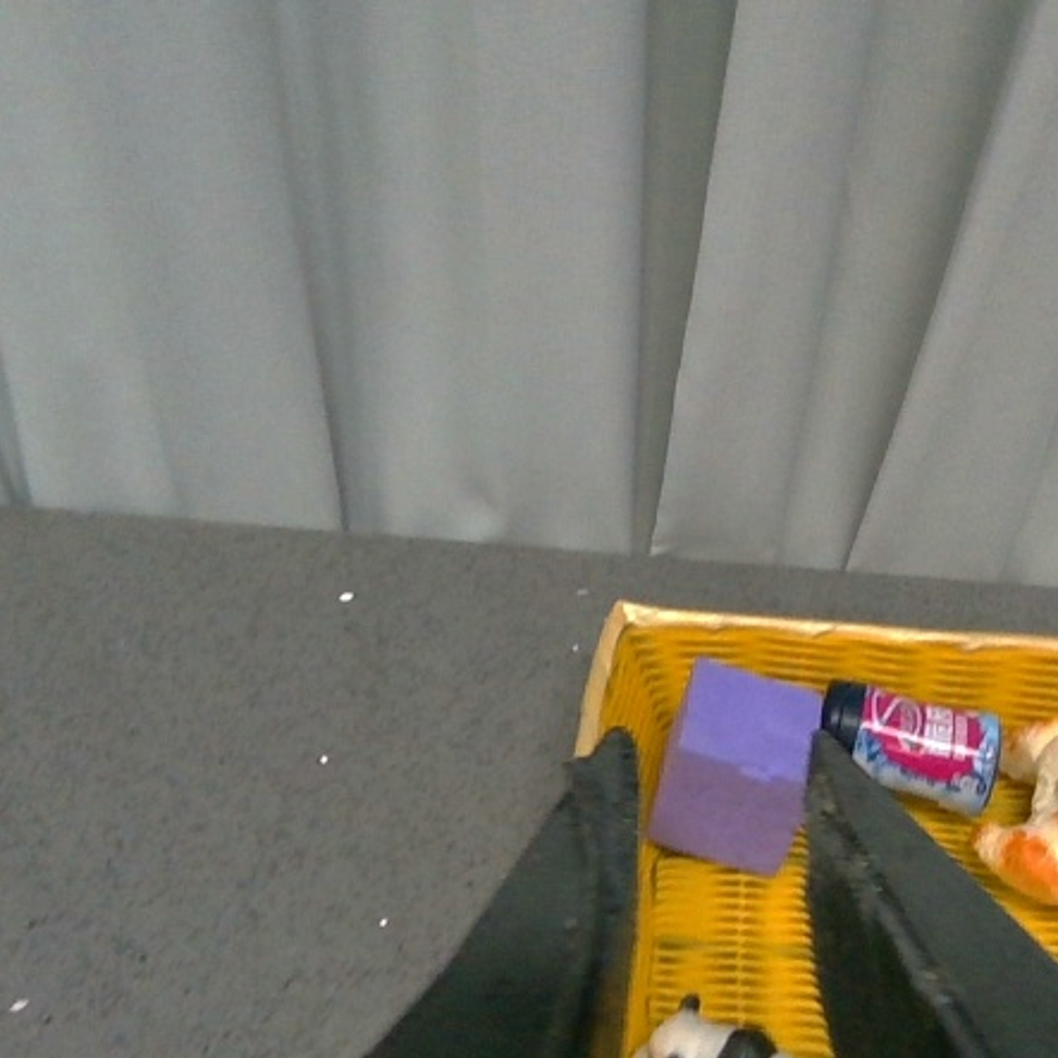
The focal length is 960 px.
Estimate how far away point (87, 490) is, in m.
0.608
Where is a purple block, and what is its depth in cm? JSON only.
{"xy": [741, 741], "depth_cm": 38.4}
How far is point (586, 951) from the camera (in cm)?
6.8
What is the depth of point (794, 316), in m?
0.508
